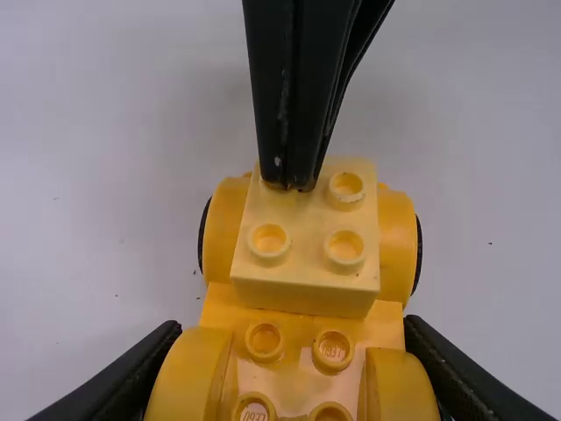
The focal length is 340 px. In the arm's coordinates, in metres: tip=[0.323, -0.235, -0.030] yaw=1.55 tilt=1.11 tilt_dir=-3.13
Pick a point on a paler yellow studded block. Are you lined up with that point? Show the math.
Paler yellow studded block: at (307, 267)
Where the gripper would land if lowered straight down: (289, 338)
Error right in the image: about 0.006 m
Error up in the image: about 0.004 m
Image right, in the arm's axes = (cos(yaw), sin(yaw)) = (cos(1.55), sin(1.55)) = (0.021, 1.000)
Image up, in the arm's axes = (-sin(yaw), cos(yaw)) = (-1.000, 0.021)
Move = error right * image right + error up * image up = 0.006 * (0.021, 1.000) + 0.004 * (-1.000, 0.021) = (-0.004, 0.006) m
Goal = tip + move = (0.323, -0.235) + (-0.004, 0.006) = (0.319, -0.229) m
Length of the move = sqrt((-0.004)^2 + 0.006^2) = 0.007 m
Lined up (within 0.02 m)? 0.007 < 0.02, so yes
